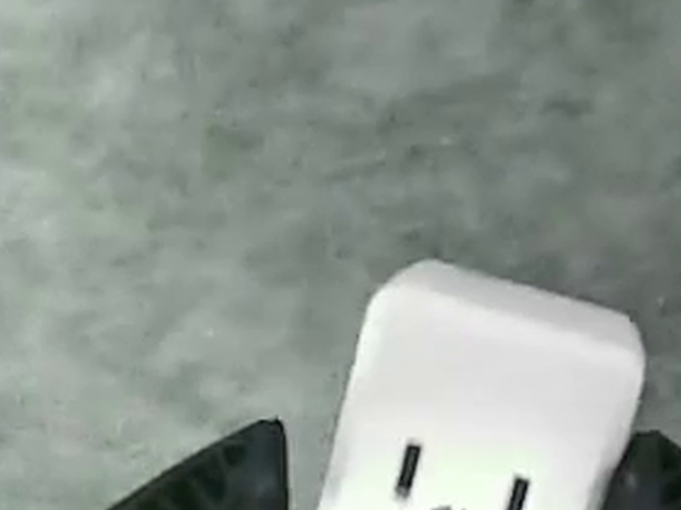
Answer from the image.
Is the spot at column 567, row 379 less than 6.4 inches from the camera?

yes

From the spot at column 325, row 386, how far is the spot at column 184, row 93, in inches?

approximately 1.6 inches

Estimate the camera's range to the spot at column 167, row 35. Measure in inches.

approximately 5.3 inches

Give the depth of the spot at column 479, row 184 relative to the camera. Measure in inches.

approximately 5.1 inches

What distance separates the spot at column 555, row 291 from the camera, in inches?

approximately 5.1 inches

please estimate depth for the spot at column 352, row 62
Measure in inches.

approximately 5.1 inches

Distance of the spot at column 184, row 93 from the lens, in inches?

approximately 5.3 inches

